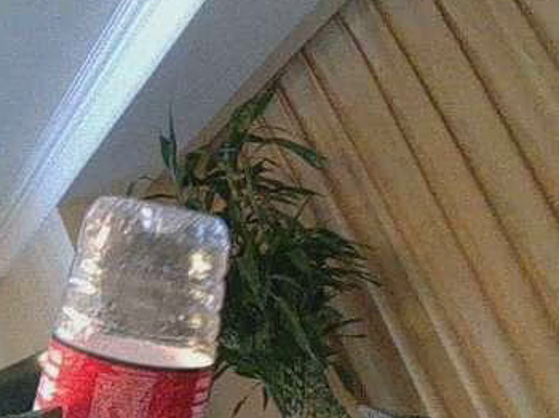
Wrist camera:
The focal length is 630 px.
> Which one is farther, camera-wise: the surface at (531, 174) or the surface at (69, 181)? Answer in JSON.
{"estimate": "surface at (69, 181)"}
> Which one is farther, camera-wise: the surface at (18, 174) or the surface at (452, 318)? Answer in JSON.
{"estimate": "surface at (18, 174)"}
> does the surface at (460, 383) exceed 2 m in distance from the camera
Answer in JSON.
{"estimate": true}
> How far apart, point to point, are the surface at (69, 181) and the surface at (230, 179) (m)? Answer in JSON.
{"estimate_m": 0.82}
> What's the depth to the surface at (336, 275) (m)? Answer in JSON.
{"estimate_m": 2.24}
> I'd like the distance from the camera to the surface at (230, 179). I need it in m. Answer in JSON.
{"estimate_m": 2.28}
